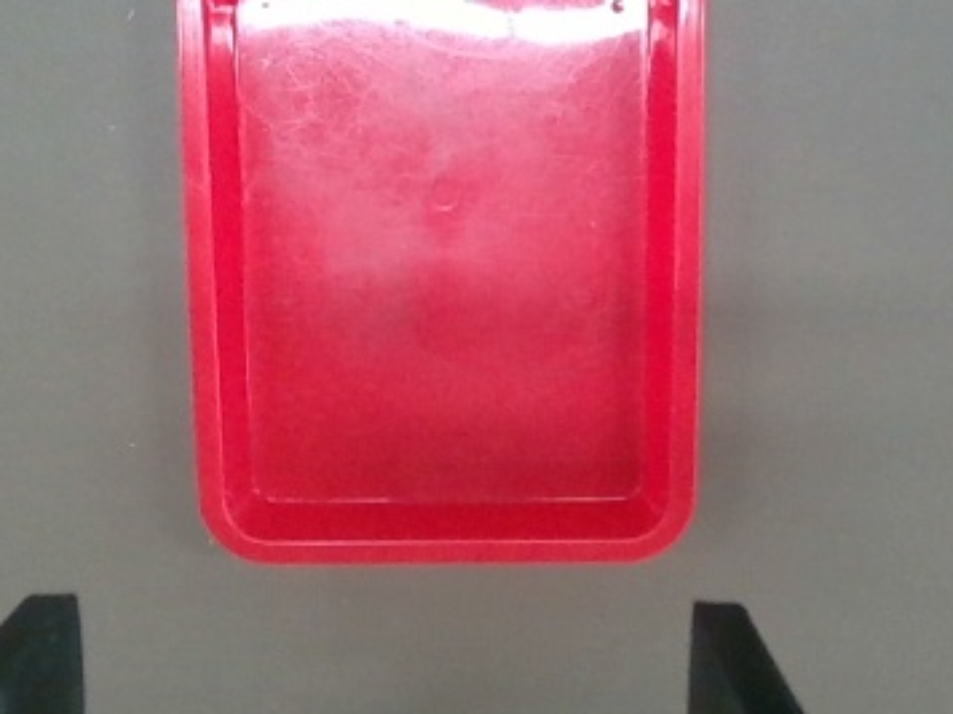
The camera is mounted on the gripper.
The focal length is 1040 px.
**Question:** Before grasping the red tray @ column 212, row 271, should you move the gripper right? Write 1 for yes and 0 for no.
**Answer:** 0

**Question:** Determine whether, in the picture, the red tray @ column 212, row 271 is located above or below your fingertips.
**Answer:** above

